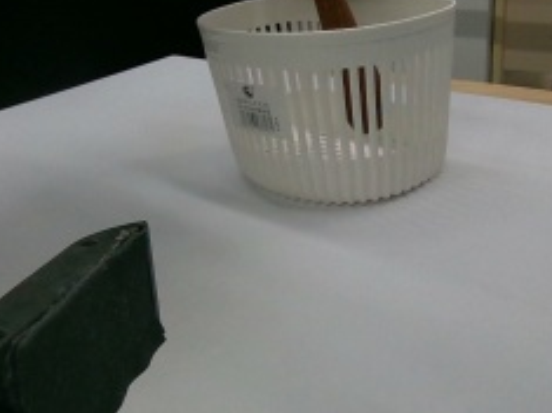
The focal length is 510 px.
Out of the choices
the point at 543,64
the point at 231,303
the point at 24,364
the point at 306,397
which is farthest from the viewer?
the point at 543,64

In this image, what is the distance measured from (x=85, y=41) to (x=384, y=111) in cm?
94.4

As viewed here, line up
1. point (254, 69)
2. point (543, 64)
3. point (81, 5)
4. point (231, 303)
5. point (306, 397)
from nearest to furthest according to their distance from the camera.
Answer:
point (306, 397) → point (231, 303) → point (254, 69) → point (81, 5) → point (543, 64)

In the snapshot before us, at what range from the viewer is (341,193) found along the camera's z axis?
290 millimetres

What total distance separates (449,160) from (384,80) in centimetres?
9.9

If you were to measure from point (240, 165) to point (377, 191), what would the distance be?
98 millimetres

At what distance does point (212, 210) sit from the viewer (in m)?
0.32

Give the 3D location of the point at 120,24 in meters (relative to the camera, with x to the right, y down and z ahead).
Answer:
(-0.318, -0.381, 1.121)

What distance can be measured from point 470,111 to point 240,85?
0.689 feet

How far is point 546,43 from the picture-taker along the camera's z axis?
1.29 metres

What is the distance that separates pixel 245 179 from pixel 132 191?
0.250 feet

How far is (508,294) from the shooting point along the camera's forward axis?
0.688 ft

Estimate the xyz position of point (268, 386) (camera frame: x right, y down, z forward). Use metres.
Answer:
(-0.002, 0.067, 0.192)

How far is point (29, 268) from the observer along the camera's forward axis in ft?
0.95

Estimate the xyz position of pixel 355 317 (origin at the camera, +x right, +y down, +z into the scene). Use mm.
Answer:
(34, 47, 215)

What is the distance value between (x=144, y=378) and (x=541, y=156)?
26.8cm

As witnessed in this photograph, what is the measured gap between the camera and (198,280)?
0.26 m

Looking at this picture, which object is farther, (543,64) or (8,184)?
(543,64)

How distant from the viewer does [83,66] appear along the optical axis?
1068 millimetres

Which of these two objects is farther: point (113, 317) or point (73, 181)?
point (73, 181)

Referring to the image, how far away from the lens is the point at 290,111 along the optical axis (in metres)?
0.27

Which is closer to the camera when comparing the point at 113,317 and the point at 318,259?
the point at 113,317

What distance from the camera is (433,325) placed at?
7.98 inches
